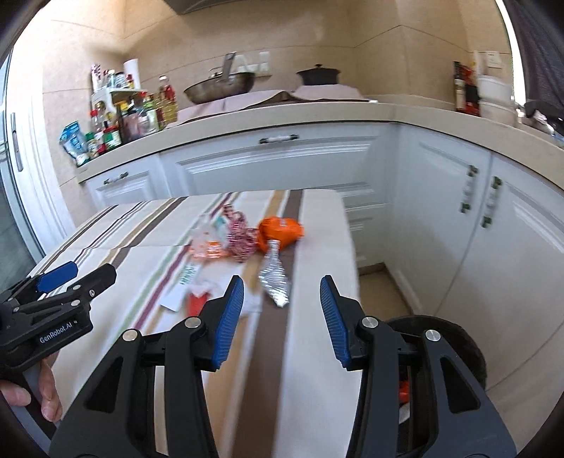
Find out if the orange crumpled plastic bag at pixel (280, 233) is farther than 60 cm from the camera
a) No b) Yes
a)
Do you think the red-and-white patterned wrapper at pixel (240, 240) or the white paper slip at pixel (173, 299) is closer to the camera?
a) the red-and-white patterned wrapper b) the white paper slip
b)
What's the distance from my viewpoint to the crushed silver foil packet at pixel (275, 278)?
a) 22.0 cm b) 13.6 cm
a)
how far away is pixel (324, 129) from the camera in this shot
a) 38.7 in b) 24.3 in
b)
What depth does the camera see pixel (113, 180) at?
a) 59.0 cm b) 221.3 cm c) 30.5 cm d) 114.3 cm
a)
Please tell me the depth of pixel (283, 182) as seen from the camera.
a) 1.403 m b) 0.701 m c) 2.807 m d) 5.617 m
b)
